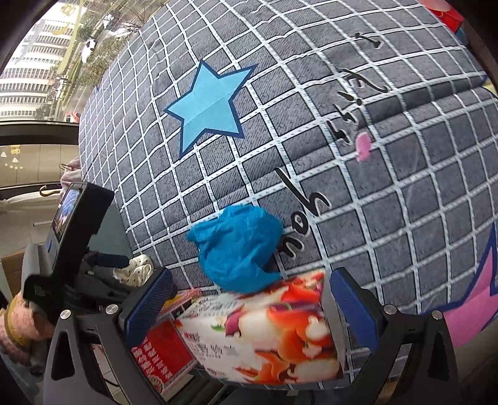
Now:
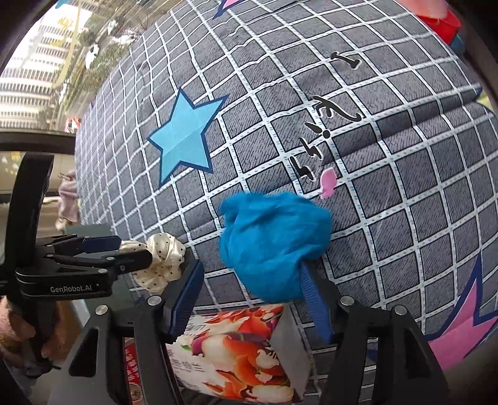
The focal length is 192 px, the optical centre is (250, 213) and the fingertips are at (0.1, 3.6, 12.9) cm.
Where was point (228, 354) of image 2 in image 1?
[272, 329]
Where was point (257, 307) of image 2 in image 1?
[294, 277]
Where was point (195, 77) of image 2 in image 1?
[218, 49]
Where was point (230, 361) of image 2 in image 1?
[275, 336]
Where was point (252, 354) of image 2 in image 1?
[301, 324]
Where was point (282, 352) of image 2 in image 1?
[330, 319]
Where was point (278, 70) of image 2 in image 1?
[307, 44]
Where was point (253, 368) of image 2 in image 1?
[301, 341]
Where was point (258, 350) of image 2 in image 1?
[309, 319]
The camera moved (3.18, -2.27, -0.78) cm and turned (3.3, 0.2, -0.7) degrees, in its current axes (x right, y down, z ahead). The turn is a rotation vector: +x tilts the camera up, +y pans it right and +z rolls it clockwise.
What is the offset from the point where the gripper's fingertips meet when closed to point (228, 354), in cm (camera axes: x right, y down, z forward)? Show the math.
In image 1: (272, 329)
Lens distortion: too large to triangulate
Estimated depth: about 12.1 cm
Right of the camera: about -1.8 cm
Down from the camera: about 11.2 cm
Offset = (right, down, depth) - fingertips = (-1.8, 11.2, 12.1) - (0.1, 3.6, 12.9) = (-1.9, 7.6, -0.8) cm
If I closed now, would that point be between the fingertips? no
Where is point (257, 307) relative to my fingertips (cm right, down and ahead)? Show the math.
In image 1: (294, 277)
Lens distortion: small
Without the rotation = (294, 277) rotated by (-3.3, -0.2, 0.7) degrees = (293, 290)
Parallax in x = 293 - 257 = 36 px
Pixels from centre = 293 - 250 = 43 px
Depth = (focal length * move right - pixels from centre * move ahead) / parallax = (192 * 3.18 - 43 * (-0.78)) / 36 = (610.56 - (-33.54)) / 36 = 644.1 / 36 = 17.9 cm
Right of the camera: about 0.7 cm
Down from the camera: about 9.6 cm
Offset = (right, down, depth) - fingertips = (0.7, 9.6, 17.9) - (0.1, 3.6, 12.9) = (0.6, 6.0, 5.0) cm
If I closed now, would that point be between the fingertips? no
